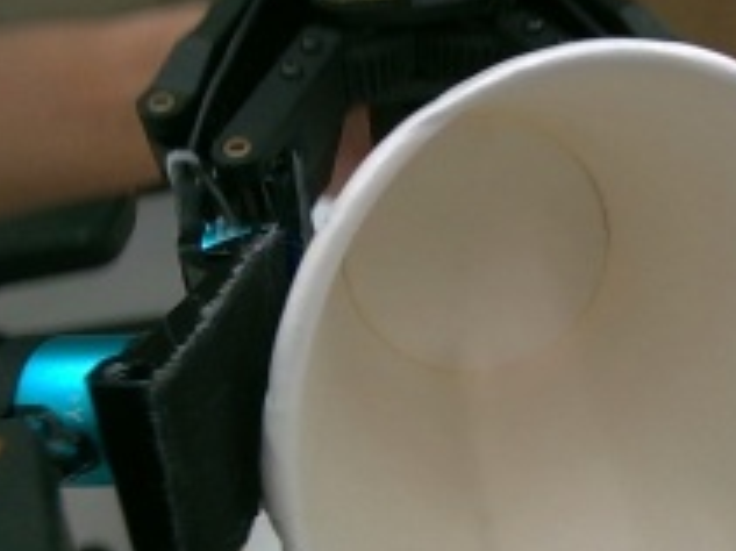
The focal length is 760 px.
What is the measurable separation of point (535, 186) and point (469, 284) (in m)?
0.024

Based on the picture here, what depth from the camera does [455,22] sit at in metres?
0.182

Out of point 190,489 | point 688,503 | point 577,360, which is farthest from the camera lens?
point 577,360

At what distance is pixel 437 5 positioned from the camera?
0.177 m

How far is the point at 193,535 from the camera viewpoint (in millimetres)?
81

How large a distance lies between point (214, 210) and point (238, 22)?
52 mm

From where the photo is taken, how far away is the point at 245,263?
9.6 centimetres

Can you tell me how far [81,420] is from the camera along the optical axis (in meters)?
0.086

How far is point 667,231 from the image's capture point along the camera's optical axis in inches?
5.01

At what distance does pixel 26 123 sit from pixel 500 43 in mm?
230

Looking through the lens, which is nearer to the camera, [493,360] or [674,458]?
[674,458]

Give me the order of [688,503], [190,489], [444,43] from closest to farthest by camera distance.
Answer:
[190,489] → [688,503] → [444,43]

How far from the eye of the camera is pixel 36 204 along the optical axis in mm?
370

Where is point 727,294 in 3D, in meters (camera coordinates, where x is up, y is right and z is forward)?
(-0.003, 0.059, 0.116)

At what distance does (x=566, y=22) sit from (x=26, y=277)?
36.1 centimetres

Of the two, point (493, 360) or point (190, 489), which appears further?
point (493, 360)

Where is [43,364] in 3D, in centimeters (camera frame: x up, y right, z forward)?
(-1.0, -3.5, 9.2)

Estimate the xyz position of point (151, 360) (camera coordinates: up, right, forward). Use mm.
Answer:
(-9, -21, 79)

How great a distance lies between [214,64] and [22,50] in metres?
0.192

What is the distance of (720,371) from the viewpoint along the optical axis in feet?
0.388

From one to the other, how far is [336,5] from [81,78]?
179 millimetres

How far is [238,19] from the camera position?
0.184 meters

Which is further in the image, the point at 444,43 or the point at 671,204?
the point at 444,43
